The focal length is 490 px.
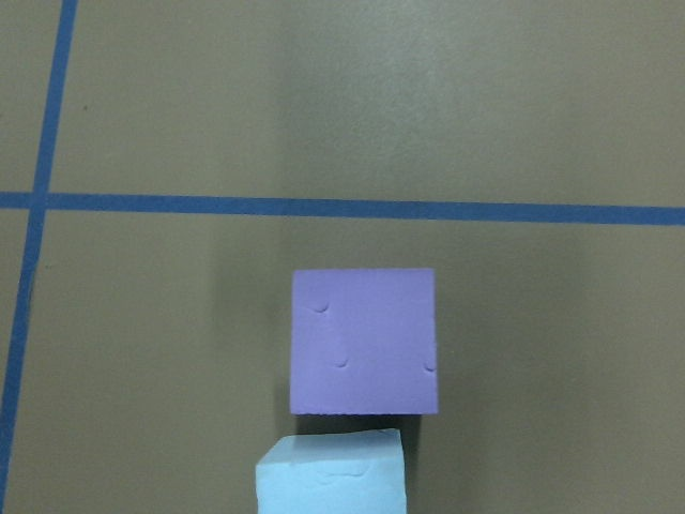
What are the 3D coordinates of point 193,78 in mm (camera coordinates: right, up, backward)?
(-100, 118, -329)

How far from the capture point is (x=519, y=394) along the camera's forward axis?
11.08 inches

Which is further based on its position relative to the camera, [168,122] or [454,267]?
[168,122]

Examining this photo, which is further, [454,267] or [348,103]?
[348,103]

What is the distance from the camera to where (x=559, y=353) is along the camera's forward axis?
28.3cm

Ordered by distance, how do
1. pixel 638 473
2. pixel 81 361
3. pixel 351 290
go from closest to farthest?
pixel 351 290
pixel 638 473
pixel 81 361

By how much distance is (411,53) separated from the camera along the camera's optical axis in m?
0.320

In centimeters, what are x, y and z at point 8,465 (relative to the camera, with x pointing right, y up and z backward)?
(-20.3, -12.7, -29.7)

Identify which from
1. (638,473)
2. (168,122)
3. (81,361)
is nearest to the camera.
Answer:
(638,473)

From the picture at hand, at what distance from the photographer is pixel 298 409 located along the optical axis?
0.221 metres

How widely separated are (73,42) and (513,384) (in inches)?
14.32

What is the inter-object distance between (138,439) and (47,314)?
0.322ft

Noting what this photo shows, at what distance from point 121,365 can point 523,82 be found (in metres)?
0.305

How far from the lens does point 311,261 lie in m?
0.303

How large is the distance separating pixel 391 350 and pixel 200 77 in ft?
0.742

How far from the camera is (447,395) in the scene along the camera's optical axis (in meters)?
0.284

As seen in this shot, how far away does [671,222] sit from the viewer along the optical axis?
289mm

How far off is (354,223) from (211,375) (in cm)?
12.6

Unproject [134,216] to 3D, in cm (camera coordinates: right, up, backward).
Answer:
(-13.3, 2.5, -31.6)

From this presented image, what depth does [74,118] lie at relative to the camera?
33.0cm

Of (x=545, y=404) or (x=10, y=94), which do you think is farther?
(x=10, y=94)

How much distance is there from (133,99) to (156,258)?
0.111 meters

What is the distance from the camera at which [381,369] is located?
0.218 metres
